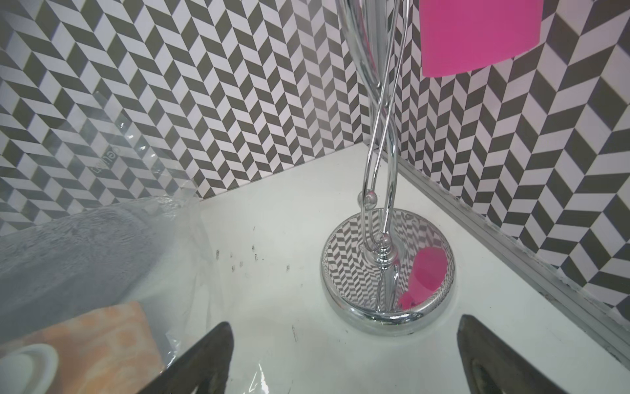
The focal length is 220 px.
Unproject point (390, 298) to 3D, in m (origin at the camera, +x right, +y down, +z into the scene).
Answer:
(0.077, 0.096, 0.230)

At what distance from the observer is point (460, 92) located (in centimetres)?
29.8

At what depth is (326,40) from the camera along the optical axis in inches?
15.74

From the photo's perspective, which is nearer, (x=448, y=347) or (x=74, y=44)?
(x=448, y=347)

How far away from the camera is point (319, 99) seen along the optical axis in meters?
0.448

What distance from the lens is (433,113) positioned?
0.353 meters

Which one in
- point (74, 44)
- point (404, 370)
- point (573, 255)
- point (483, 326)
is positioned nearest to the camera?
point (483, 326)

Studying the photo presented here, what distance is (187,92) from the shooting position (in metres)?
0.367

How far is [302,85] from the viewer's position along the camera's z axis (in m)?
0.424

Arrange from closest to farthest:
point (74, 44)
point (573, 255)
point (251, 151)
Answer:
point (573, 255) → point (74, 44) → point (251, 151)

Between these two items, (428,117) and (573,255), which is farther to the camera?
(428,117)

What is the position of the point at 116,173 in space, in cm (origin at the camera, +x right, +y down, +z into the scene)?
(-35.5, -4.2, 39.1)

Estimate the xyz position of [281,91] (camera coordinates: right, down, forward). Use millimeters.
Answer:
(-66, -189, 416)

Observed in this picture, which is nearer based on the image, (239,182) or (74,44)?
(74,44)

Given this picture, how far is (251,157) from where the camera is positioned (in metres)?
0.458

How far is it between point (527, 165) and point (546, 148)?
2.5 cm

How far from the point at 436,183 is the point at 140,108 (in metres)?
0.506

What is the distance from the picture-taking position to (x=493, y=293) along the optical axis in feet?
0.771

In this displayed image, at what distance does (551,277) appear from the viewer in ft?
0.794

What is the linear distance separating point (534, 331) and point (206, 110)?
20.08 inches

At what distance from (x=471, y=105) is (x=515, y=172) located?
0.315 feet

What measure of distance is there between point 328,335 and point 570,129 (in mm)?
295

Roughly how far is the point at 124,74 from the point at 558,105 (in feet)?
1.770
